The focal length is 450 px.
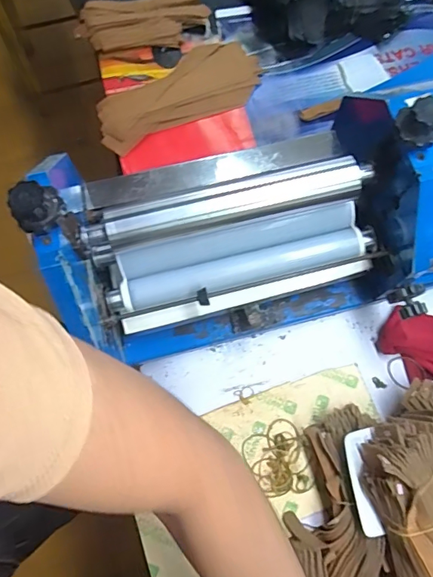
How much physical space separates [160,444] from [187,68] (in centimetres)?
59.8

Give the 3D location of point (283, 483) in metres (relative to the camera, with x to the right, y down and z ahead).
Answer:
(0.081, 0.231, 0.552)

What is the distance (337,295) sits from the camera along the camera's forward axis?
58.2 cm

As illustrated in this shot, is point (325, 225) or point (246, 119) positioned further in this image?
point (246, 119)

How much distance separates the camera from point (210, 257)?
518 millimetres

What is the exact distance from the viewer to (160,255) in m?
0.505

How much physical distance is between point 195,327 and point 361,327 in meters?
0.221

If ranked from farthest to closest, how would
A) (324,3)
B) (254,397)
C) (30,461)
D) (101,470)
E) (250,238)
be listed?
(324,3) > (254,397) > (250,238) > (101,470) > (30,461)

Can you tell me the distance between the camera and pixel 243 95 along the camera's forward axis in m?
0.688

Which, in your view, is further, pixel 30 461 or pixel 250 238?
pixel 250 238

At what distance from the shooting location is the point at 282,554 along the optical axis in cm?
31.0

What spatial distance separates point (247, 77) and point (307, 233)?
0.318 meters

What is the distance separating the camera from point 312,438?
53.4 cm

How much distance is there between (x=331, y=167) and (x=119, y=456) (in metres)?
0.350

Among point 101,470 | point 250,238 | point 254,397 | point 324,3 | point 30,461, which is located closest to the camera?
point 30,461

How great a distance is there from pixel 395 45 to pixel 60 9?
1.297 meters

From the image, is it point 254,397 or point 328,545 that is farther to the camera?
point 254,397

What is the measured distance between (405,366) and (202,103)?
18.61 inches

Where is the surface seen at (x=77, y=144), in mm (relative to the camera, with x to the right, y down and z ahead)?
(-478, -499, 1570)

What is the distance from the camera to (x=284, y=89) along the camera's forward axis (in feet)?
2.285

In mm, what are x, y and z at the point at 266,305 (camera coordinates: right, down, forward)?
(65, 21, 579)

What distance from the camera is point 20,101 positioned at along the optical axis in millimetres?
1520

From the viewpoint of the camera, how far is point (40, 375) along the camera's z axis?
197mm
